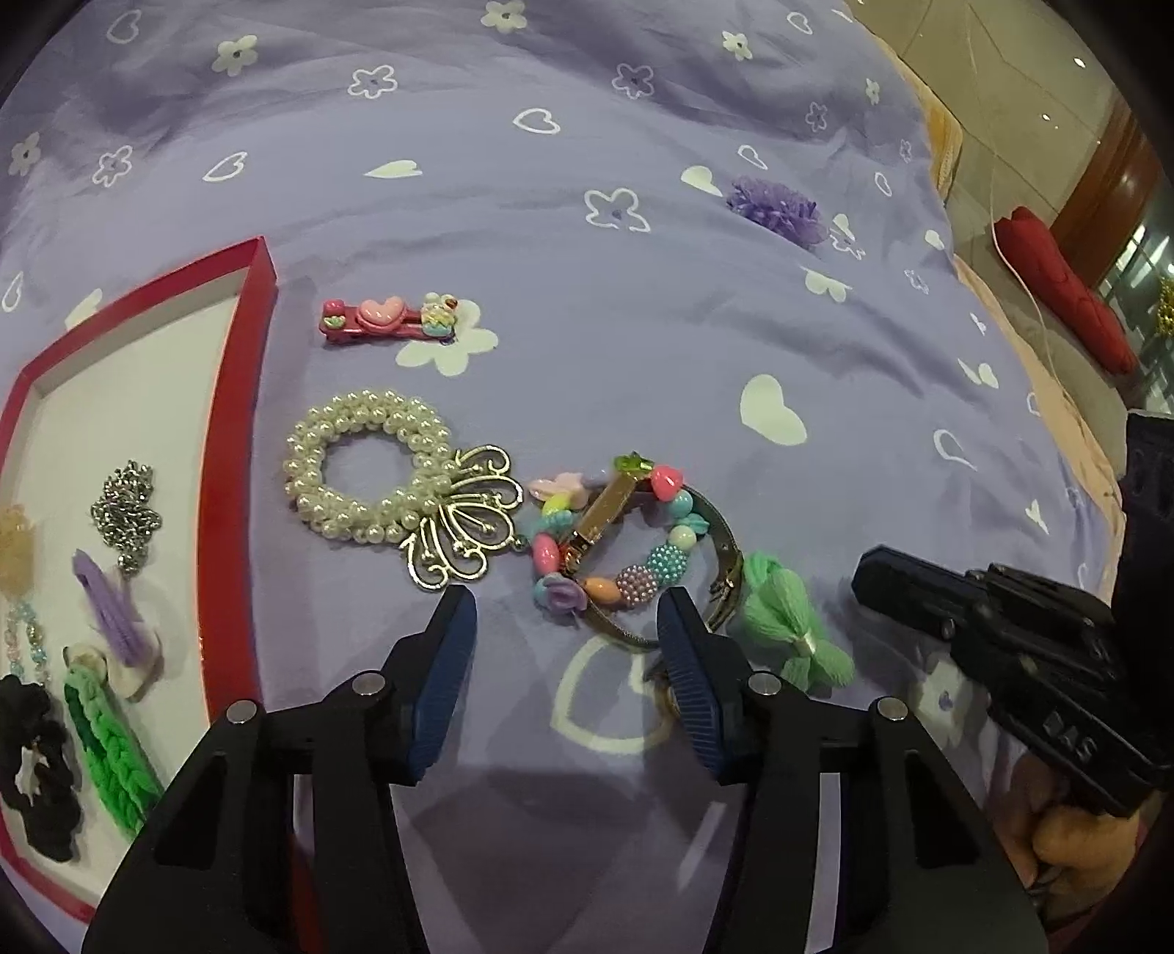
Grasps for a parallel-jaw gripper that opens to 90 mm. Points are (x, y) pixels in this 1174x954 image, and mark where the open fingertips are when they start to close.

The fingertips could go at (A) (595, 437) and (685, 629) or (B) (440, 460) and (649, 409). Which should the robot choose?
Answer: A

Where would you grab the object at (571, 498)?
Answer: [[566, 455], [664, 630]]

